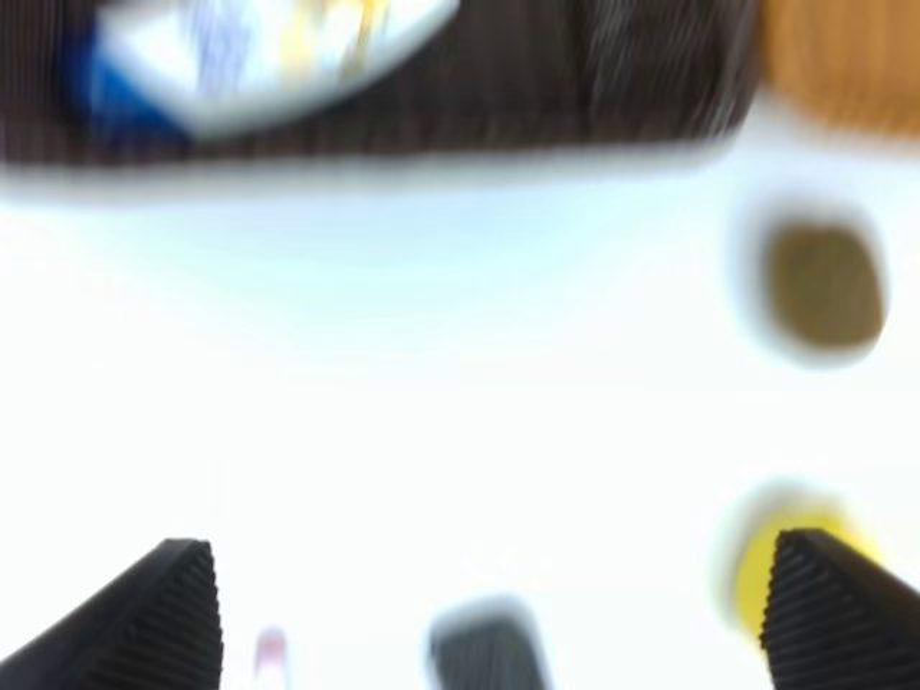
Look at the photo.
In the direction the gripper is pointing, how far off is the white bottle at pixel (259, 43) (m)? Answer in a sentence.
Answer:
Measured along the approach axis, the fingertips are short of the white bottle at pixel (259, 43) by 0.262 metres.
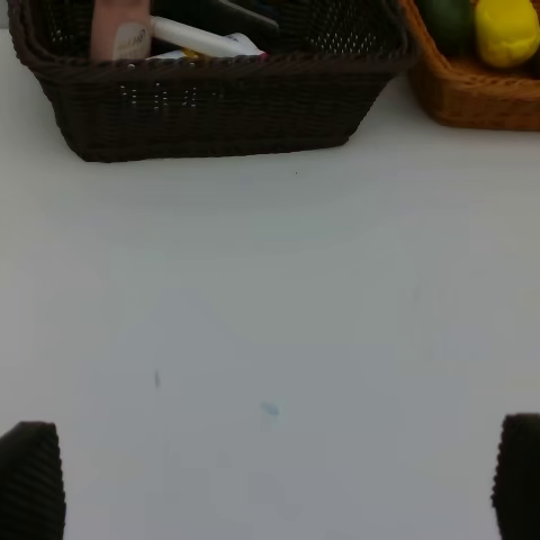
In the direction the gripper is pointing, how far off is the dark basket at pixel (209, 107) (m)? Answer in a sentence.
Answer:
Measured along the approach axis, the fingertips are short of the dark basket at pixel (209, 107) by 0.410 metres.
